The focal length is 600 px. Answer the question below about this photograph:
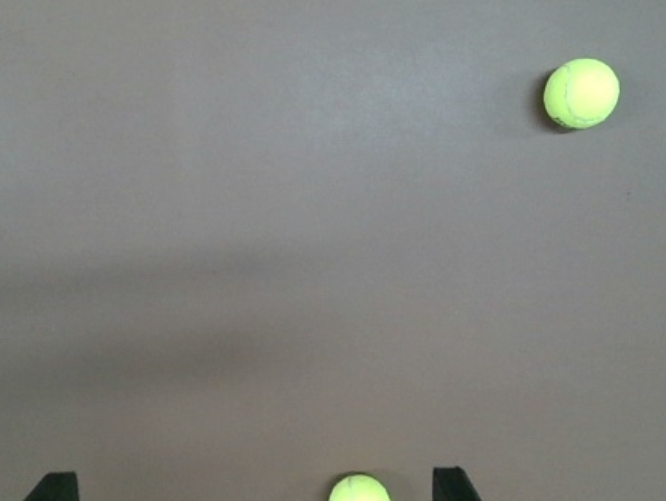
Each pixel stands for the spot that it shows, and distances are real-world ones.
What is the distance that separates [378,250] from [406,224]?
0.041 m

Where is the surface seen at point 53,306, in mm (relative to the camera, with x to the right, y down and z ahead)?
(-308, 62, 640)

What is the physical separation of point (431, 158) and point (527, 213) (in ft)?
0.391

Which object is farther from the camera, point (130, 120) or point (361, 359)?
point (361, 359)

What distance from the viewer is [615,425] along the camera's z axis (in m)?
0.695

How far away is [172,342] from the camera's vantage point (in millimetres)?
654

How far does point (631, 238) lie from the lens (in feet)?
2.172

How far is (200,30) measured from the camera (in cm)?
60.5

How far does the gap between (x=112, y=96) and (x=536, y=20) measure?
44.1 cm

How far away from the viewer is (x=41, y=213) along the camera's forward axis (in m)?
0.624

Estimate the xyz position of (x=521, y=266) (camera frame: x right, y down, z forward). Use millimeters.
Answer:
(203, 17, 661)

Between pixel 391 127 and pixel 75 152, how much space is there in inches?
13.11

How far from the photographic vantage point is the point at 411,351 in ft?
2.195

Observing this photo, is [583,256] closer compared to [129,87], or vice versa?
[129,87]

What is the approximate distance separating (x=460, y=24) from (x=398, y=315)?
12.18 inches

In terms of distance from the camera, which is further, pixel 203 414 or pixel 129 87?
pixel 203 414

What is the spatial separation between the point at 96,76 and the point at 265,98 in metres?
0.176

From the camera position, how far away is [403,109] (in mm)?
628

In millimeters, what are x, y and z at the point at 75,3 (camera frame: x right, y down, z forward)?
(-262, -250, 594)

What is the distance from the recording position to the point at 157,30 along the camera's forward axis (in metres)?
0.603

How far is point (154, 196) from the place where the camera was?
24.73 inches
